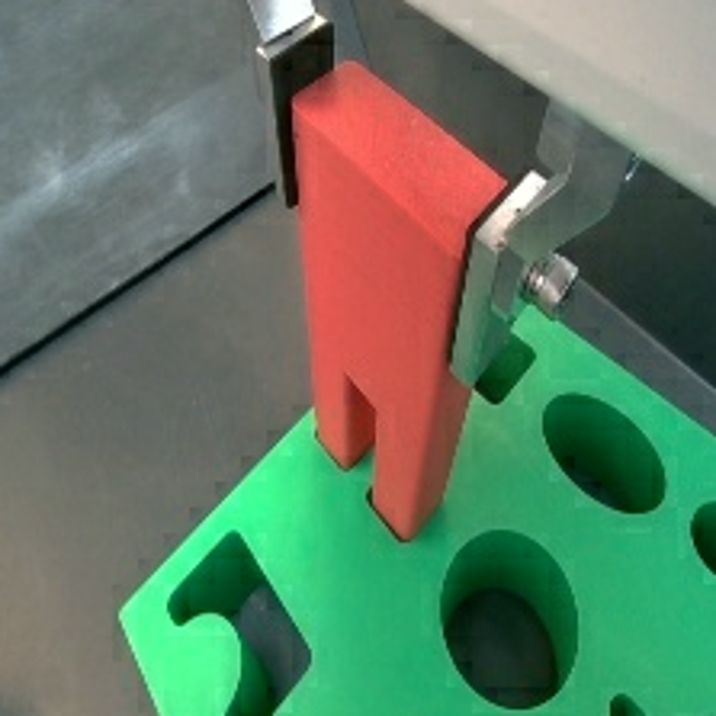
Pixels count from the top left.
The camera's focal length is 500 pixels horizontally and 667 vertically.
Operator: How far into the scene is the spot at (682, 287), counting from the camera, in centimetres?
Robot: about 28.8 centimetres
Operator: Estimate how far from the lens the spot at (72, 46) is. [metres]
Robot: about 0.395 metres
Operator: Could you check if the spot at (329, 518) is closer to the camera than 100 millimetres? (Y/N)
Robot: N
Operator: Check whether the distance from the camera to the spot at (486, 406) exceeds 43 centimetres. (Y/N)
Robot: N
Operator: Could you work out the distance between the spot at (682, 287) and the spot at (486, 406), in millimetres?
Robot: about 142 millimetres
